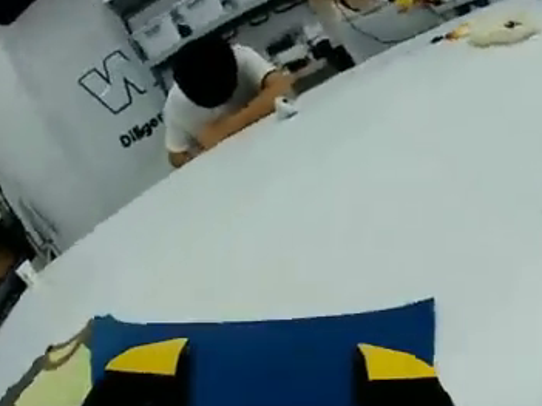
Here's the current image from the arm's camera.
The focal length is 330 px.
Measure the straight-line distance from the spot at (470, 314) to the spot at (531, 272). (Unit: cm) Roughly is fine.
8 cm
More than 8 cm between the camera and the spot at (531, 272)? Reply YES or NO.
YES
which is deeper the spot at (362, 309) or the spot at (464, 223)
the spot at (464, 223)
